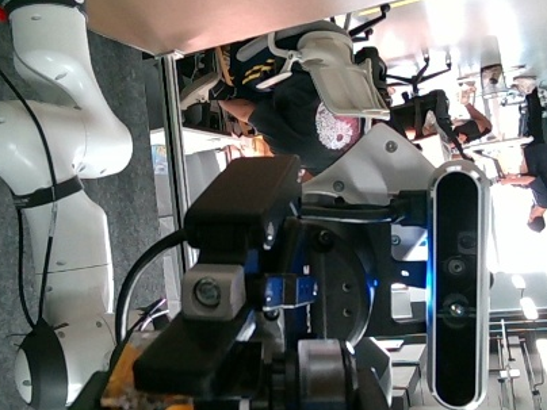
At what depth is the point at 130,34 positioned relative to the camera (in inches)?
52.50

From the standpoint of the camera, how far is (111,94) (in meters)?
1.386

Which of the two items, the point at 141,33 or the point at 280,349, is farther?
the point at 141,33

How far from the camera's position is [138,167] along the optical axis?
1.488m

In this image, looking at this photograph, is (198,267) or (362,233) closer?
(198,267)

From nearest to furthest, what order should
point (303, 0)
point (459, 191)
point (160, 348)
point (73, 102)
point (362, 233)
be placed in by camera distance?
point (160, 348), point (459, 191), point (362, 233), point (73, 102), point (303, 0)

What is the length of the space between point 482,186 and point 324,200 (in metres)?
0.073

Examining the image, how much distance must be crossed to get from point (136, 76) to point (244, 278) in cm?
145.3

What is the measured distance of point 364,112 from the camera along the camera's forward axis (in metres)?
2.313

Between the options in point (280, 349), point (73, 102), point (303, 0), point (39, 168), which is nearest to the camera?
point (280, 349)

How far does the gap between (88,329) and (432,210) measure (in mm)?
621

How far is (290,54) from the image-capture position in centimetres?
239.1

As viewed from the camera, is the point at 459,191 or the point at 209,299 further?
the point at 459,191

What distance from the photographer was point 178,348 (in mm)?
141

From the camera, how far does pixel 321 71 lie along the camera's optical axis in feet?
7.652

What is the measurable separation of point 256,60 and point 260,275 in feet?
8.255

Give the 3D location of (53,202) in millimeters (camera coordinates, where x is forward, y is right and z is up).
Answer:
(736, -311, 4)

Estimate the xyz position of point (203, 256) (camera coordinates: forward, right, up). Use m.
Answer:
(0.159, -0.021, -0.015)

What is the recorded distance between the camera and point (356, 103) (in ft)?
7.630

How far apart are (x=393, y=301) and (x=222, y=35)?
1.280 metres

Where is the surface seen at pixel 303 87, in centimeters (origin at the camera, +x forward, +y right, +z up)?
(246.7, 14.3, 55.6)

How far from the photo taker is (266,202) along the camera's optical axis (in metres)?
0.169

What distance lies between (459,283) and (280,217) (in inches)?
3.22
